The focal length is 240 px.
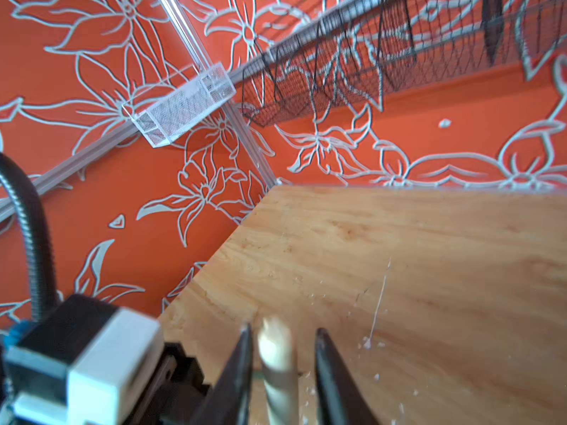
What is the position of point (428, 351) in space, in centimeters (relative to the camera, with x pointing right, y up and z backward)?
(20.6, -18.4, -34.2)

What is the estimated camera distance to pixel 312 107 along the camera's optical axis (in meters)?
0.641

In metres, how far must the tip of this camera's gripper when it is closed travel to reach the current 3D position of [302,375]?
0.365

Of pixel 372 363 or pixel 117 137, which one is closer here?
pixel 372 363

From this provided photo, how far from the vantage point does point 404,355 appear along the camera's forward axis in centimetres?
35.3

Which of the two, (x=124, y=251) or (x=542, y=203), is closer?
(x=542, y=203)

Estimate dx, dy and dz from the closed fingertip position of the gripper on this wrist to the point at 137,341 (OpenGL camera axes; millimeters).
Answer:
(-62, -4, -9)

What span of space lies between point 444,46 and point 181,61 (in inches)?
27.75

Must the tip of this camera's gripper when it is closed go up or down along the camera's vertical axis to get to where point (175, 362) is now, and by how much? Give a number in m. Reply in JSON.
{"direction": "down", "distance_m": 0.057}

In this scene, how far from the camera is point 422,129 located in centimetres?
51.4

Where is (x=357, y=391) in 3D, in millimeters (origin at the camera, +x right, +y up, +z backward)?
(20, -45, -66)

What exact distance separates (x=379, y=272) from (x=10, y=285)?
791 mm

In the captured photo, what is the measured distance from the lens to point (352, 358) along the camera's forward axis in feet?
1.255

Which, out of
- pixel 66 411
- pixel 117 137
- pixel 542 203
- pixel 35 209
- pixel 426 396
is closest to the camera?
pixel 66 411

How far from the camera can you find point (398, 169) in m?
0.613

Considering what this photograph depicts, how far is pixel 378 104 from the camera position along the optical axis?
0.537m

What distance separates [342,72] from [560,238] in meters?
0.473

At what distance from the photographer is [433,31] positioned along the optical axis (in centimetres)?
38.9

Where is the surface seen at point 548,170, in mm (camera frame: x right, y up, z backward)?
(481, 71, -429)

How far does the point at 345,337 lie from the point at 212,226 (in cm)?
58.4

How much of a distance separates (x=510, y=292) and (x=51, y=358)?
489 millimetres

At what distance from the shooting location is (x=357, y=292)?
458 mm

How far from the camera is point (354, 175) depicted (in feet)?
2.350

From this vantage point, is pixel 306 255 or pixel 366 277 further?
pixel 306 255

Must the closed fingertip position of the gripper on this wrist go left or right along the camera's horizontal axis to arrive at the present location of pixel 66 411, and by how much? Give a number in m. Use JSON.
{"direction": "left", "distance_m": 0.085}

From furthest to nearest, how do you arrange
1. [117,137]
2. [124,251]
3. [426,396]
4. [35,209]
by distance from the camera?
[124,251], [117,137], [426,396], [35,209]

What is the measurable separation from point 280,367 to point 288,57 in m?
0.626
